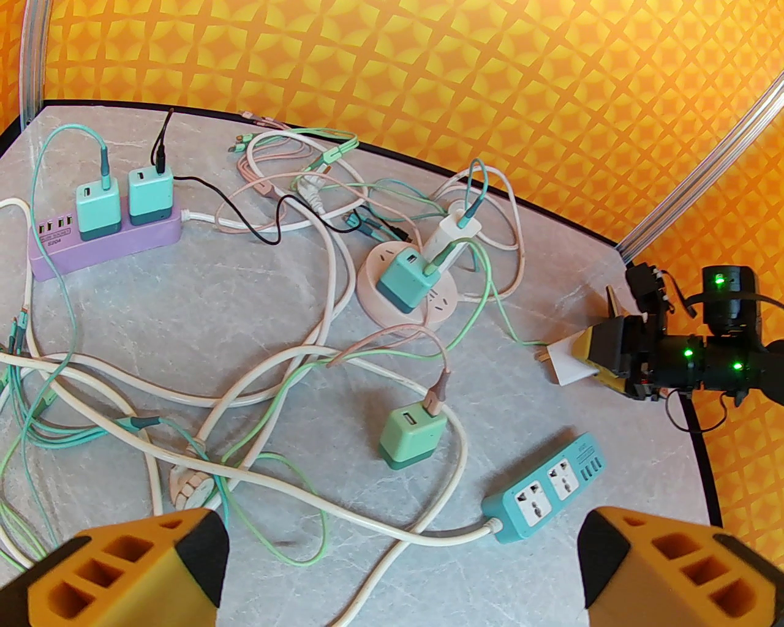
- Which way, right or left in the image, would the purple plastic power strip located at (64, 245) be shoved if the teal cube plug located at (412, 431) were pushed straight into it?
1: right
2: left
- 2
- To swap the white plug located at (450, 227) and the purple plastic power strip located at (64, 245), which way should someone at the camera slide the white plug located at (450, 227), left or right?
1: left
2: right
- 1
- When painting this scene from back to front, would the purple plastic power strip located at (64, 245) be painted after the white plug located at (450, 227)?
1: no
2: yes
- 2
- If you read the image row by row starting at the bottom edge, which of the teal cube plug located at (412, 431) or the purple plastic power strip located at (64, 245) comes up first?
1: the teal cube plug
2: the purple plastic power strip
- 1
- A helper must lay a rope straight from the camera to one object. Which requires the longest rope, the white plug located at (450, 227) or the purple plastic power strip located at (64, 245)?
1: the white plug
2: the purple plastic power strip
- 1
